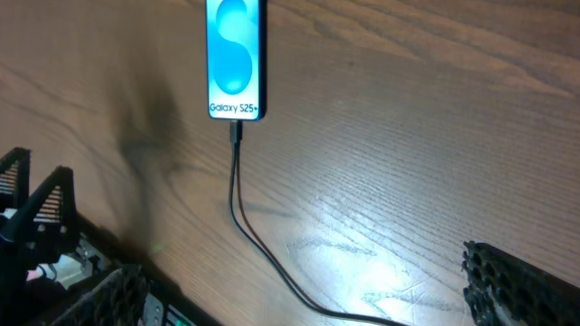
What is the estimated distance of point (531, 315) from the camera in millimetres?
65

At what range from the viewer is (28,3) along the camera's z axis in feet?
1.819

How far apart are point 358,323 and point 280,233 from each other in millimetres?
122

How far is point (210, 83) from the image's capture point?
0.370 metres

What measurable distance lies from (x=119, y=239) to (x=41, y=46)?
35.8 centimetres

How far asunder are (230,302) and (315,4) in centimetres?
36.3

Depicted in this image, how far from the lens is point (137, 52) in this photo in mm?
434

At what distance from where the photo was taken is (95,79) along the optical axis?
49.0cm

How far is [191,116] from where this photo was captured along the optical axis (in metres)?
0.403

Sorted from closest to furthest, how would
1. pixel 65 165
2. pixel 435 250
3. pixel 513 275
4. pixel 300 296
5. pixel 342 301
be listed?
1. pixel 513 275
2. pixel 435 250
3. pixel 342 301
4. pixel 300 296
5. pixel 65 165

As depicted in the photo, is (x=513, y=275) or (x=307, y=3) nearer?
(x=513, y=275)

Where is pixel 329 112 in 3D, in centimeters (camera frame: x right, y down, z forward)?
(3.8, -4.8, 31.1)

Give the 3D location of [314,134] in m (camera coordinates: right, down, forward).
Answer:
(0.024, -0.028, 0.322)

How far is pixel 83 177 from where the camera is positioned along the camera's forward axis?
55.2 centimetres

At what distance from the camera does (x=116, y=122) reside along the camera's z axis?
1.579 ft

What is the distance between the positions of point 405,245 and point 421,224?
0.026 meters

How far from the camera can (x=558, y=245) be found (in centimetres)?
23.7

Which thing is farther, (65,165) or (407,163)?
(65,165)

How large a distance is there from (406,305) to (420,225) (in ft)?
0.264

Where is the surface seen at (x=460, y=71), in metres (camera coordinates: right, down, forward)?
(0.133, -0.071, 0.251)

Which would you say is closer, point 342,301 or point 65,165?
point 342,301

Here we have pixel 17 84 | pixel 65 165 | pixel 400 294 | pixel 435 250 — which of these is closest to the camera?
pixel 435 250

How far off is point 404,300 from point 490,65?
0.215 meters
